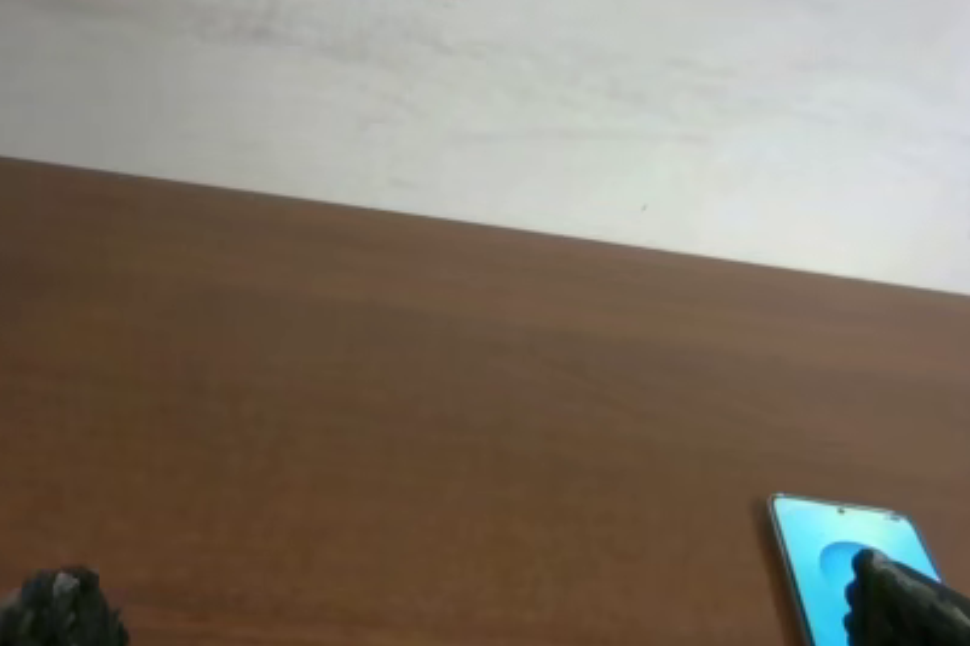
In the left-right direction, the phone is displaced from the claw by 156 mm to the right.
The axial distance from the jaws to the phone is 211 mm.
